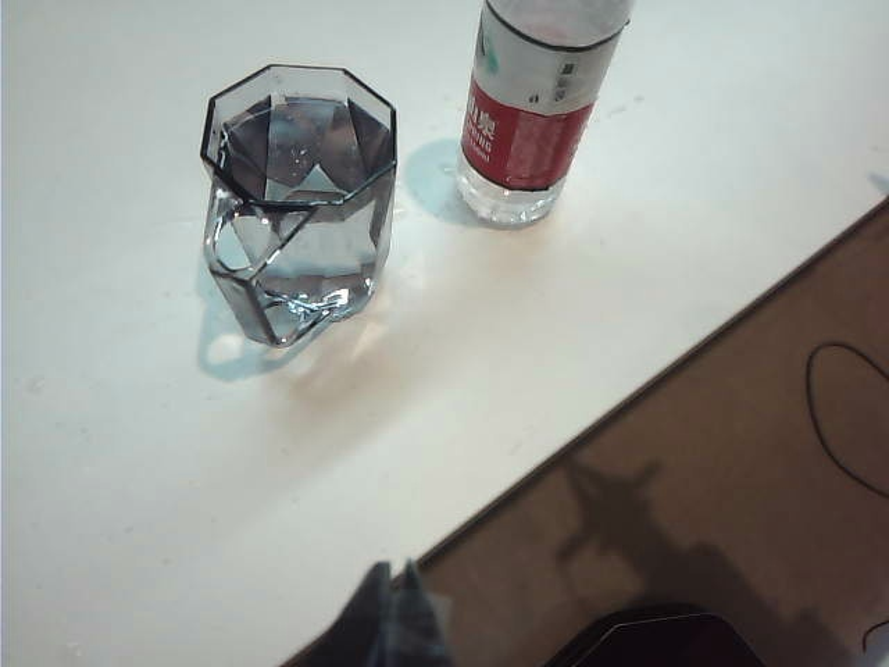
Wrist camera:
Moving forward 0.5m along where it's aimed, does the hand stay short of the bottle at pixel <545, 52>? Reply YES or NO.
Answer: NO
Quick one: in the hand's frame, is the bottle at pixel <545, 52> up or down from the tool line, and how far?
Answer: up by 0.054m
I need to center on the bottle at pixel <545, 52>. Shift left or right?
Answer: right
